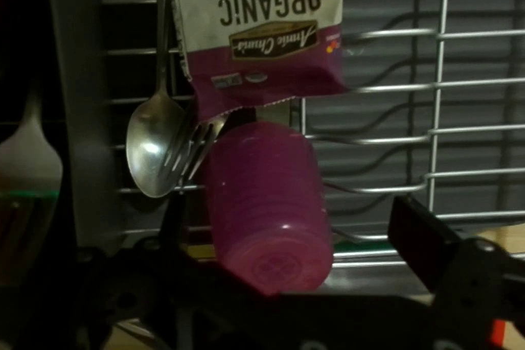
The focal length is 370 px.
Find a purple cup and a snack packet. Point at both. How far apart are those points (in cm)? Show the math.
Purple cup: at (272, 241), depth ≈ 17.3 cm
Snack packet: at (258, 27), depth ≈ 19.2 cm
Gap across the image ≈ 10.6 cm
Depth gap = 19.2 - 17.3 = 1.9 cm
Distance = sqrt(gap across the image^2 + depth gap^2) = sqrt(10.6^2 + 1.9^2) = 10.8 cm
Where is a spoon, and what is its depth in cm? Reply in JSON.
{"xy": [156, 118], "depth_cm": 23.8}
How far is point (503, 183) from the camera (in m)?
0.286
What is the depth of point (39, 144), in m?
0.141
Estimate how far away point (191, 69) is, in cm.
19.8
